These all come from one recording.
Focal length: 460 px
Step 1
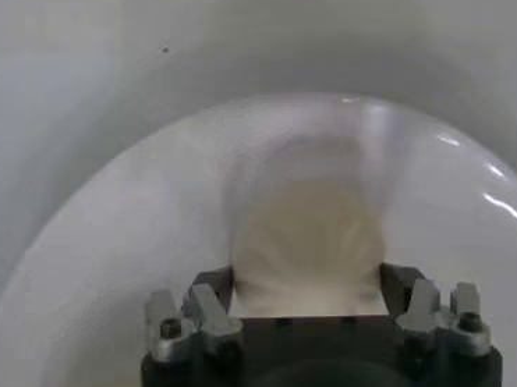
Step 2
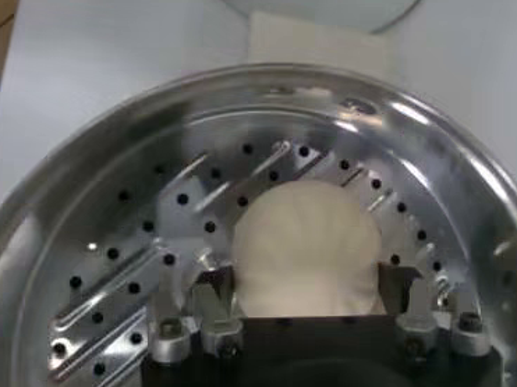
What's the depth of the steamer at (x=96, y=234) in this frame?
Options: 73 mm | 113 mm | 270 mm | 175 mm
270 mm
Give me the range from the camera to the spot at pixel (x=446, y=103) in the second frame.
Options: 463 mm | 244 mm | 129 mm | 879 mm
463 mm
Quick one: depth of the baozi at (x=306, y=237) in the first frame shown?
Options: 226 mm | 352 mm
226 mm
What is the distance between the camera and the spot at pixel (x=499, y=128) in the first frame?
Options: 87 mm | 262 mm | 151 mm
262 mm
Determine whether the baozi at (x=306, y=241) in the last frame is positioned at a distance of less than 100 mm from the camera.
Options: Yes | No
No
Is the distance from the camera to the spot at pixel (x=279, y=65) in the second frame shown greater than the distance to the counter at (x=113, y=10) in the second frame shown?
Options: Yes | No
No
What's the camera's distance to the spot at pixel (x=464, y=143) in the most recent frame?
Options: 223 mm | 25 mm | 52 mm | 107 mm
223 mm
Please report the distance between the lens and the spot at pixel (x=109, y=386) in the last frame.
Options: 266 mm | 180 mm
266 mm
